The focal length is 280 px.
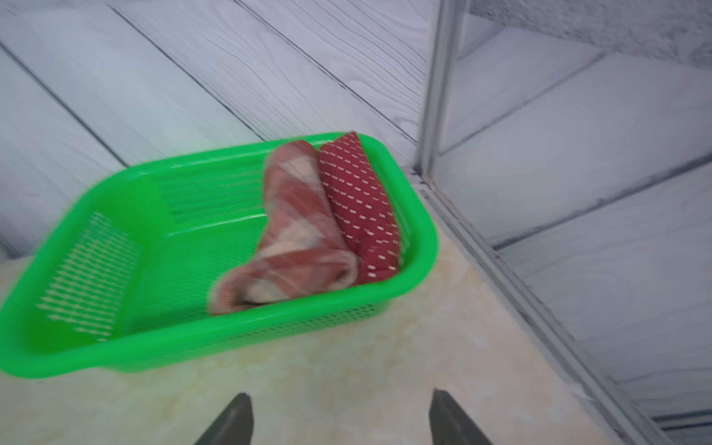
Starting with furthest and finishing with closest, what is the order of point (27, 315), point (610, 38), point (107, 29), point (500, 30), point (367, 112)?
1. point (367, 112)
2. point (500, 30)
3. point (107, 29)
4. point (610, 38)
5. point (27, 315)

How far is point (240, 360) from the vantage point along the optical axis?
26.6 centimetres

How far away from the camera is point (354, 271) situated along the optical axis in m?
0.212

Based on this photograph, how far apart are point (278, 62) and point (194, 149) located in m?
0.160

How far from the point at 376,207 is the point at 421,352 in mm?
140

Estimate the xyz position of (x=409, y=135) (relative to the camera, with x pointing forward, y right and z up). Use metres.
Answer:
(0.485, 0.091, 0.138)

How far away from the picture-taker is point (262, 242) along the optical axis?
9.60 inches

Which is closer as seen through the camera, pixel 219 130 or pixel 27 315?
pixel 27 315

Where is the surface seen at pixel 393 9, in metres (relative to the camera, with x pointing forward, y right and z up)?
(0.379, 0.048, 0.261)

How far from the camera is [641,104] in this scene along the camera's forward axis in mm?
252

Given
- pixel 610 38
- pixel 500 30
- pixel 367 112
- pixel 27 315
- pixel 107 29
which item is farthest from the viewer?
pixel 367 112

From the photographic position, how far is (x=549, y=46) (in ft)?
1.019

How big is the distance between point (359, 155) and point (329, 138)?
0.066 metres

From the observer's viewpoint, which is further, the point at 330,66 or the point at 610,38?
the point at 330,66

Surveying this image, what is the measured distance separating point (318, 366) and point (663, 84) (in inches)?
14.52

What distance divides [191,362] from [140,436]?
2.42 inches

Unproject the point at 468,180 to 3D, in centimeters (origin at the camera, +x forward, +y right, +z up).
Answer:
(43.3, 17.0, 5.9)

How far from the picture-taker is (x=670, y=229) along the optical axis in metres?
0.243

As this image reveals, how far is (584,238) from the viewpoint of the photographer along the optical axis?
30.1 centimetres

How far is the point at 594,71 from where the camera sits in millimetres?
278

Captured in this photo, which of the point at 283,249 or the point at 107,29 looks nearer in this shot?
the point at 283,249

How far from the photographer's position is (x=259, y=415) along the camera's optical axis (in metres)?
0.235

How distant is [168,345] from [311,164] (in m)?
0.216
